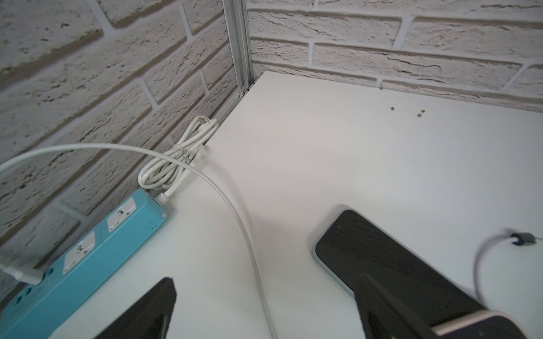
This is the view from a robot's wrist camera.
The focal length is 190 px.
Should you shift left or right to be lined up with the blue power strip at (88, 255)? Left, as far as I can tell.
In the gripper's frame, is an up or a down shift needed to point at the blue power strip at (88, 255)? Move the gripper down.
